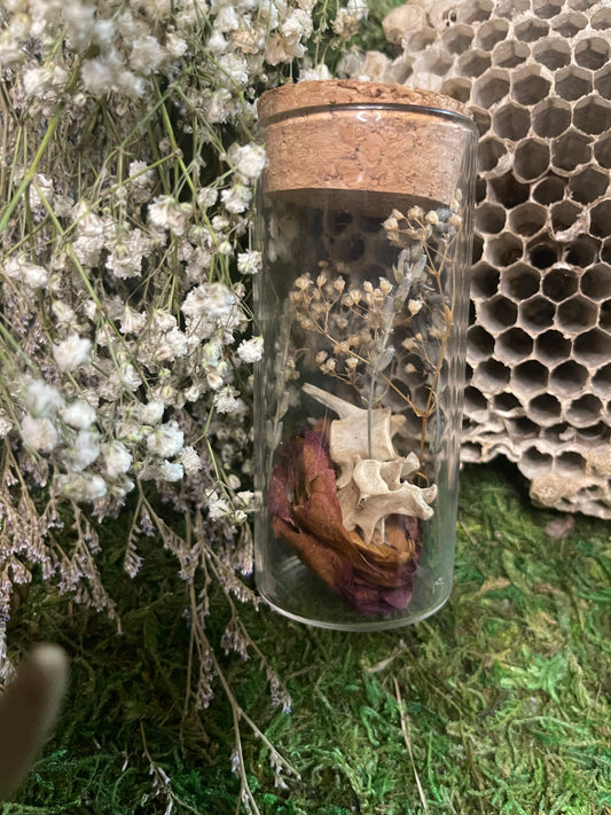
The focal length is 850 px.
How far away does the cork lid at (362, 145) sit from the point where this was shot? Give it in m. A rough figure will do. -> I'd say 0.11 meters.
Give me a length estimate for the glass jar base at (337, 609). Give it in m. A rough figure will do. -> 0.03 meters end to end.
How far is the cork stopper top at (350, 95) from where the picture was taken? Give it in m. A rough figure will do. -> Its depth is about 0.11 meters.
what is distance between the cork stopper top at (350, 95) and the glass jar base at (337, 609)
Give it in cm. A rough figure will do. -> Estimated: 7 centimeters.
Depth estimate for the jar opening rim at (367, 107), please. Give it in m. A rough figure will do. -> 0.11 meters from the camera.
